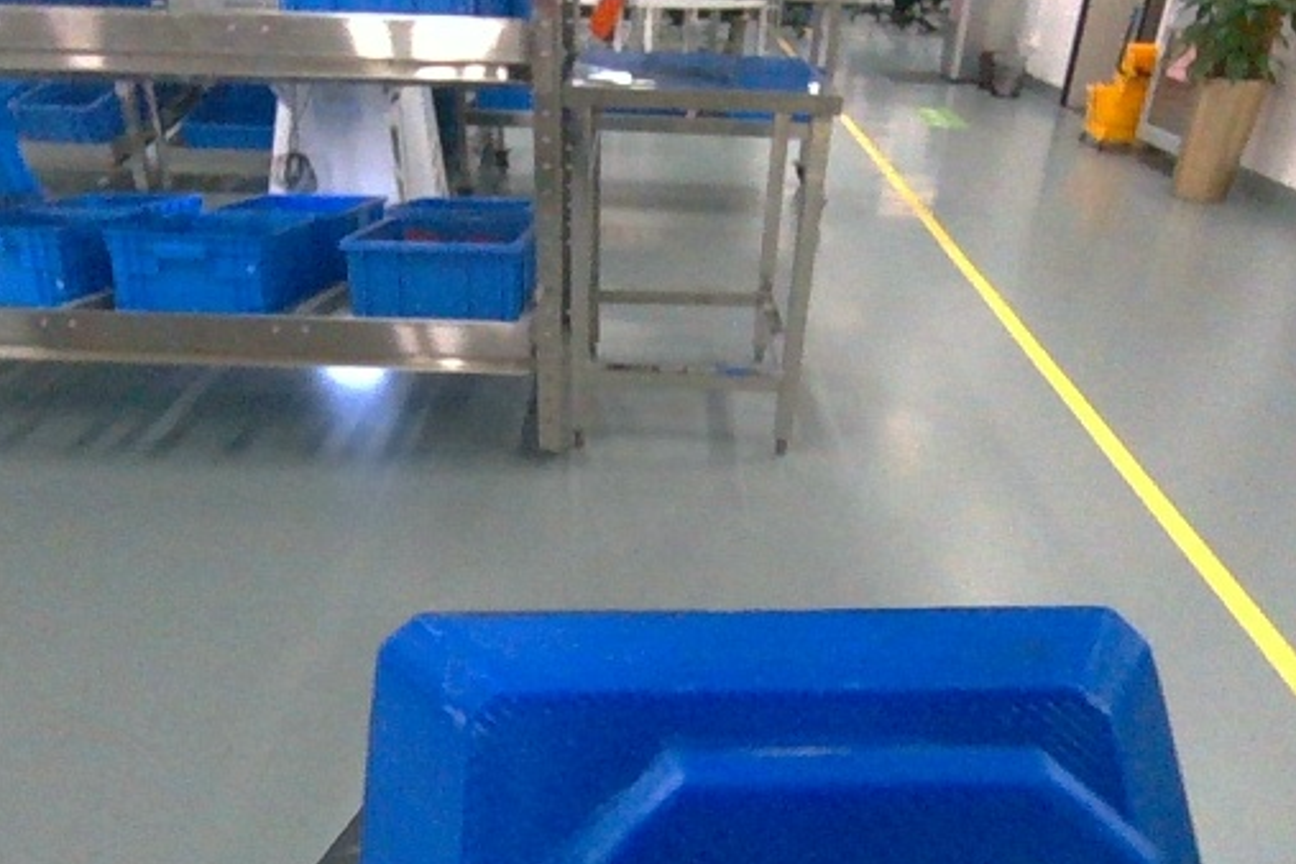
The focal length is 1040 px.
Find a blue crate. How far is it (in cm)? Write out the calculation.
Position in the image: (435, 262)
Endpoints: (348, 260), (532, 266)
Apparent size = √((532 - 348)² + (266 - 260)²) = 184 px
True size ≈ 36.0 cm
Depth = focal length · true size / apparent size = 1040 · 36.0 / 184 = 203.5 cm
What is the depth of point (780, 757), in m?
0.060
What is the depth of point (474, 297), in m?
2.056
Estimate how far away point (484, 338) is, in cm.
206.5
